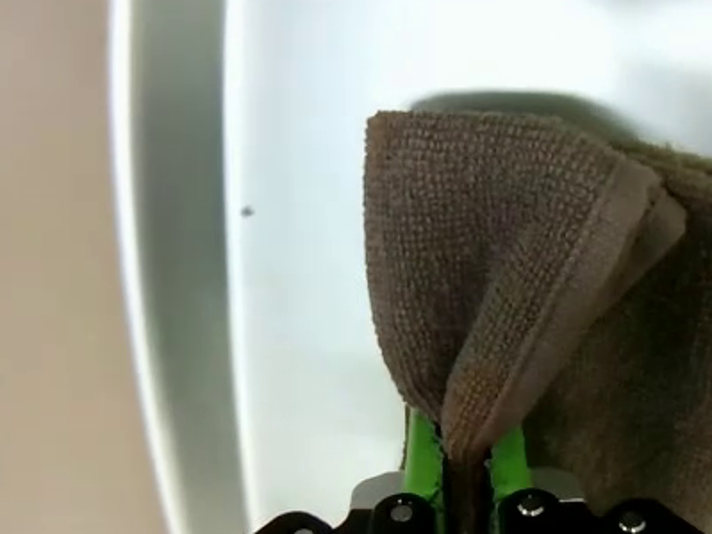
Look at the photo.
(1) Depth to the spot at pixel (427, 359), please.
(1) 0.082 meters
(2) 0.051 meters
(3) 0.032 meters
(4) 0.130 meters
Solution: 4
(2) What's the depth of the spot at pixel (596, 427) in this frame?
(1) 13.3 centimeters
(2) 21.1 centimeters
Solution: 1
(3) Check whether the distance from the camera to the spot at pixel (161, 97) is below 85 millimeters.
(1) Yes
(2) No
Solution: 2
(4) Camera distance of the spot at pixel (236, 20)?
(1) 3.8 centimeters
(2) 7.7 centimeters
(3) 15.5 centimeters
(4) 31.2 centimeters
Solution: 3
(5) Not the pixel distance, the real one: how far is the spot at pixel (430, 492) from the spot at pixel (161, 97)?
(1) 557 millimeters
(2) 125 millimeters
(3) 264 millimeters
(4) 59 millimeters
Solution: 2
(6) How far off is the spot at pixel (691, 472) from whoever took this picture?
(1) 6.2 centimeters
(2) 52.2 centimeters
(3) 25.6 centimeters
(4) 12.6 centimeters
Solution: 4
